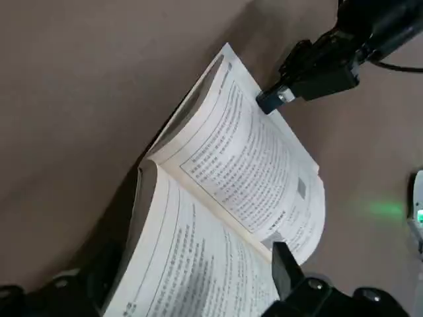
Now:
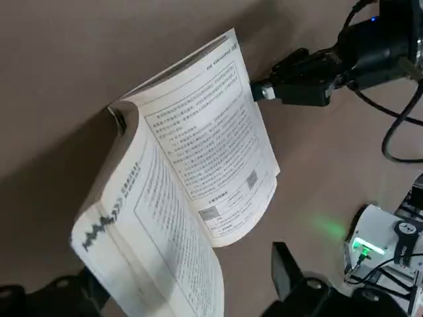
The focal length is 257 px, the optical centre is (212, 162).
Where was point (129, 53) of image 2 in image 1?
[141, 106]
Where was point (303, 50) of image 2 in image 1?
[303, 42]
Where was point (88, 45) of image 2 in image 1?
[101, 112]
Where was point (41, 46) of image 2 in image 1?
[57, 130]
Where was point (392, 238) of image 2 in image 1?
out of view
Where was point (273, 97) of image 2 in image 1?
[292, 98]
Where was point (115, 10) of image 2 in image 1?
[116, 69]
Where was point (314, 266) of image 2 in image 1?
[388, 256]
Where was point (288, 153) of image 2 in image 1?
[322, 149]
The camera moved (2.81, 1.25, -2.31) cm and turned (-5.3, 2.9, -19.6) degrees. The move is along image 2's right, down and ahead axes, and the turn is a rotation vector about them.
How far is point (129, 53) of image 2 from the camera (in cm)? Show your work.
Same point in image 1: (141, 106)
Lens distortion: small
Corrected for the turn = (141, 106) rotated by (5.3, -2.9, 19.6) degrees = (153, 56)
Disparity in x = 153 − 129 = 24 px
Pixels from centre = 153 − 212 = -59 px
Depth = (focal length × move right − pixels from centre × move ahead) / disparity = (257 × 2.81 − (-59) × (-2.31)) / 24 = (722.17 − 136.29) / 24 = 585.88 / 24 = 24.4 cm
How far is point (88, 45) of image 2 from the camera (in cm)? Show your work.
Same point in image 1: (101, 112)
Lens distortion: small
Corrected for the turn = (101, 112) rotated by (5.3, -2.9, 19.6) degrees = (111, 47)
Disparity in x = 111 − 88 = 23 px
Pixels from centre = 111 − 212 = -101 px
Depth = (focal length × move right − pixels from centre × move ahead) / disparity = (257 × 2.81 − (-101) × (-2.31)) / 23 = (722.17 − 233.31) / 23 = 488.86 / 23 = 21.3 cm
